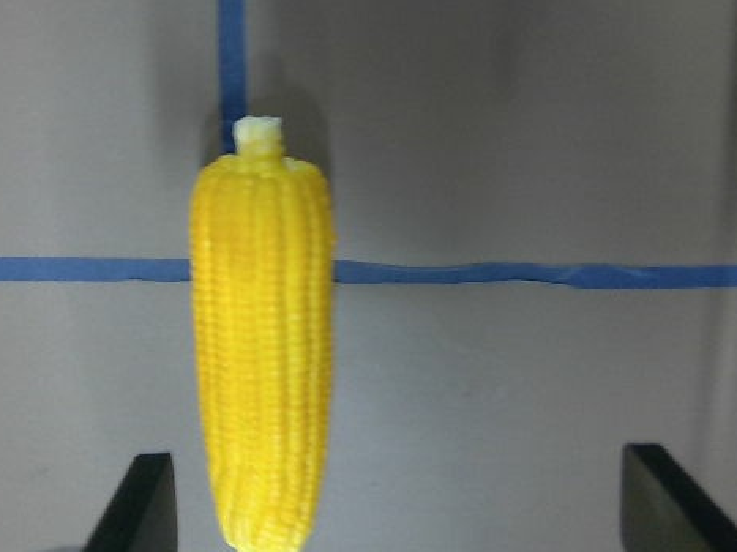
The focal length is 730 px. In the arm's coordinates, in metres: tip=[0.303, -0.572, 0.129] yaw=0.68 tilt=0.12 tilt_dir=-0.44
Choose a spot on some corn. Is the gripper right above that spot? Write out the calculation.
Corn: at (262, 238)
Spot straight below the gripper: (350, 270)
Error right in the image ~ -0.031 m
Error up in the image ~ 0.028 m
Image right, in the arm's axes = (cos(yaw), sin(yaw)) = (cos(0.68), sin(0.68)) = (0.778, 0.629)
Image up, in the arm's axes = (-sin(yaw), cos(yaw)) = (-0.629, 0.778)
Move = error right * image right + error up * image up = -0.031 * (0.778, 0.629) + 0.028 * (-0.629, 0.778) = (-0.042, 0.002) m
New position = tip + move = (0.303, -0.572) + (-0.042, 0.002) = (0.261, -0.570) m
Length of the move = sqrt((-0.042)**2 + 0.002**2) = 0.042 m
Lined up (within 0.02 m)? 0.042 >= 0.02, so no
